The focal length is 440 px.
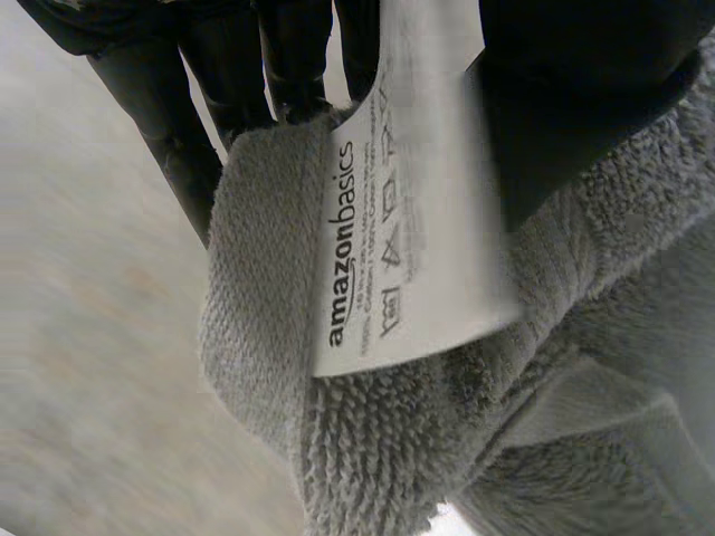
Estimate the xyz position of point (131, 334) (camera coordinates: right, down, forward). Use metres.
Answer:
(-0.303, 0.084, 0.582)

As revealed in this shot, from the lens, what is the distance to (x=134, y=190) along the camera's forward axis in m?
0.602

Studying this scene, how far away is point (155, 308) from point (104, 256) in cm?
9.6

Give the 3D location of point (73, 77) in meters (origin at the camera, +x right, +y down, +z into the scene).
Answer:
(-0.389, -0.265, 0.592)

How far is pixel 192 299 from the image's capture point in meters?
0.612

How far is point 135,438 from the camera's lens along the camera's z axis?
571 mm

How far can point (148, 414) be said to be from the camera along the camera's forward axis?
579 mm

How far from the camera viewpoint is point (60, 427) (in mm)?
547

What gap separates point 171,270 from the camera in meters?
0.606

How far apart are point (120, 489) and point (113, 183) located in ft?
1.325

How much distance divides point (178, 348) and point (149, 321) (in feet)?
0.177

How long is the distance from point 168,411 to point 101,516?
14.5 cm

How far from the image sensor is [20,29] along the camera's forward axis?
0.578m

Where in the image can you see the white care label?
[412, 225]

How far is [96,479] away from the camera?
553mm
